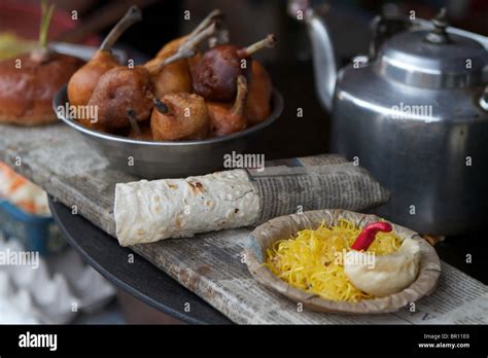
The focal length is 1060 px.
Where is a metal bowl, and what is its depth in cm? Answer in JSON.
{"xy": [168, 151], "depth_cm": 97.6}
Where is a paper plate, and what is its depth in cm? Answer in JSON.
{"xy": [319, 302], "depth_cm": 80.8}
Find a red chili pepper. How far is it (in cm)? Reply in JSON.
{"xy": [370, 235], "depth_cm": 84.4}
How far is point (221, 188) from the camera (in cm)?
92.9
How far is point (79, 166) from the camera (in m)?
1.072
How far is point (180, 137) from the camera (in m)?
0.972
